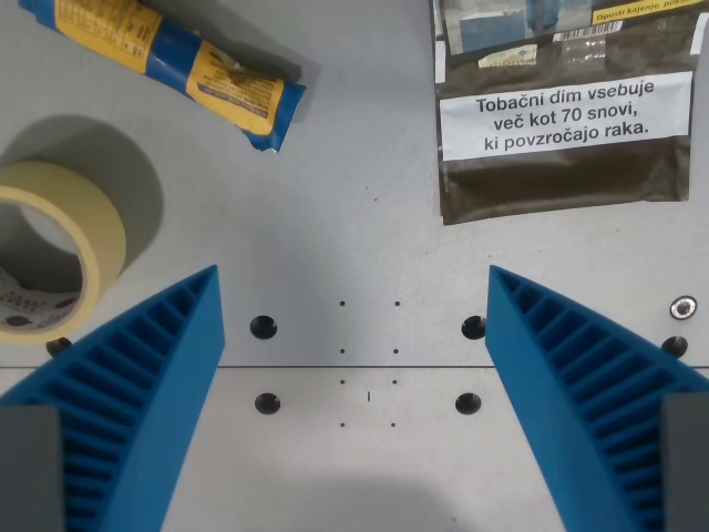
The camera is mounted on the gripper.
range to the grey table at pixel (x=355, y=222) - 0.412 m
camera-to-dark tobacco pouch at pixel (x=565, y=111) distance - 0.381 m
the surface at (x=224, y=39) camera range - 0.367 m
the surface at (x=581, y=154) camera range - 0.390 m
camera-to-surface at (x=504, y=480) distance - 0.497 m
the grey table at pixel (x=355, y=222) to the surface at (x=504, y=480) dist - 0.231 m
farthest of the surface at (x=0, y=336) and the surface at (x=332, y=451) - The surface at (x=332, y=451)
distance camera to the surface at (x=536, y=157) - 0.391 m
